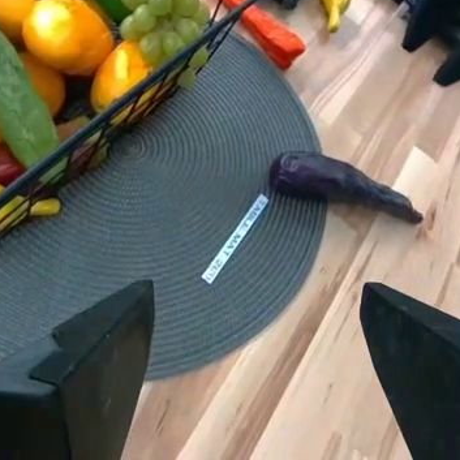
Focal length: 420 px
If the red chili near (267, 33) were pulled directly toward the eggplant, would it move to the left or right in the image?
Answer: Right.
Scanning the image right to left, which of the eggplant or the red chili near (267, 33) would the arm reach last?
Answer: The red chili.
